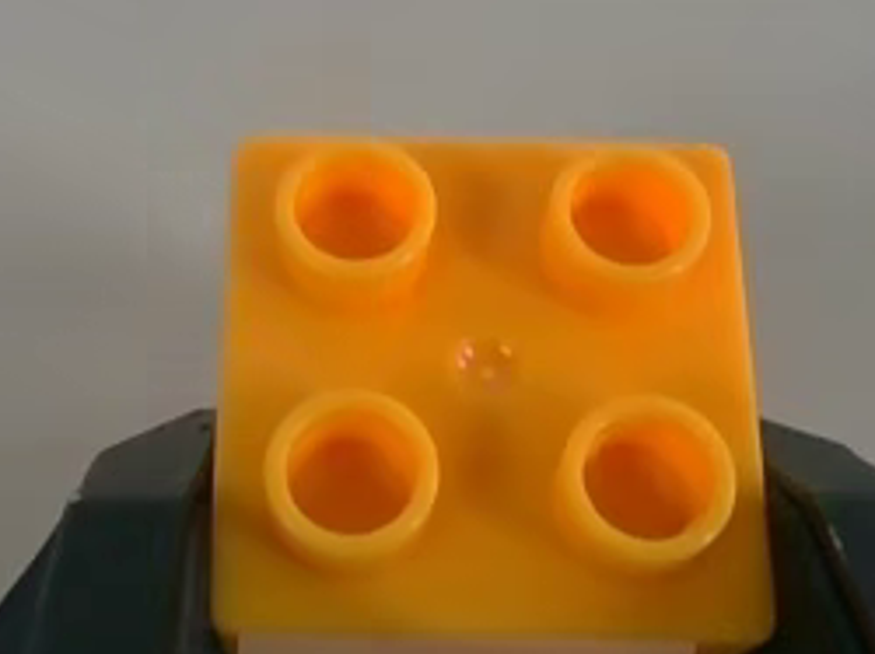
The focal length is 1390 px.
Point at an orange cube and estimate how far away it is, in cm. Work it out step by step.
Position in the image: (491, 417)
Edges: (217, 416), (756, 424)
Size in the image = √((756 − 217)² + (424 − 416)²) = 539 px
Real size ≈ 3.3 cm
Distance from the camera = focal length × real size ÷ size in the image = 1390 × 3.3 ÷ 539 = 8.5 cm
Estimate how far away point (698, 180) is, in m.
0.09
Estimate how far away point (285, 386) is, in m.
0.09
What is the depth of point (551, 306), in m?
0.09
